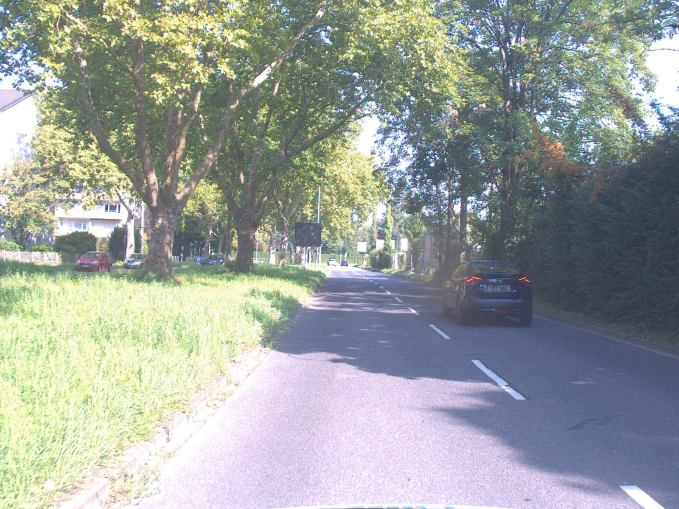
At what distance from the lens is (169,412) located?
6.29m

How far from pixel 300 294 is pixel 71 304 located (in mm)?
12722

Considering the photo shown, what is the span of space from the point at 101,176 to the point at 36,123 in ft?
27.6

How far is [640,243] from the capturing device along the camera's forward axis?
559 inches

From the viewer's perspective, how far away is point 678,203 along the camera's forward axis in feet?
40.7

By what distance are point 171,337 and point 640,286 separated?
32.6 ft

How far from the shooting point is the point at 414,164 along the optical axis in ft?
151

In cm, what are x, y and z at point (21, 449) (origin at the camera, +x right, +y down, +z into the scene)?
(-192, 112, 421)

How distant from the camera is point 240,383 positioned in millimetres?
8746

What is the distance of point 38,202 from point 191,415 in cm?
5298

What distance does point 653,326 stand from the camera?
13.4 metres

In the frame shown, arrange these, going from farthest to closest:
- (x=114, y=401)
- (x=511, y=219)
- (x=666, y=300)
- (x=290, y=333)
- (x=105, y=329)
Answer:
(x=511, y=219) > (x=290, y=333) > (x=666, y=300) > (x=105, y=329) > (x=114, y=401)

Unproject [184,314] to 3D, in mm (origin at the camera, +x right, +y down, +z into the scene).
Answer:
(-2491, 912, 11126)

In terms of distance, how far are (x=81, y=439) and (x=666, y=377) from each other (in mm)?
8028

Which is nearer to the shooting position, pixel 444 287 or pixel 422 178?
pixel 444 287

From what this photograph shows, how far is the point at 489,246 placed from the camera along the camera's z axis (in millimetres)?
32075

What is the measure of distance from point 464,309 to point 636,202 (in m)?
4.55

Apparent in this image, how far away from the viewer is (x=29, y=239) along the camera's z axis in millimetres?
67726

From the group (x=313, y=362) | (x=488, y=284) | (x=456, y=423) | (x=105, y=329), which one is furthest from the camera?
(x=488, y=284)

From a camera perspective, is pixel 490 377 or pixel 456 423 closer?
pixel 456 423

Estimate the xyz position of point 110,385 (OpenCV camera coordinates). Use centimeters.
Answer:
(-214, 117, 651)

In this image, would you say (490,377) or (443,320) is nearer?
(490,377)

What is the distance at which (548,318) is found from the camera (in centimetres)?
1884
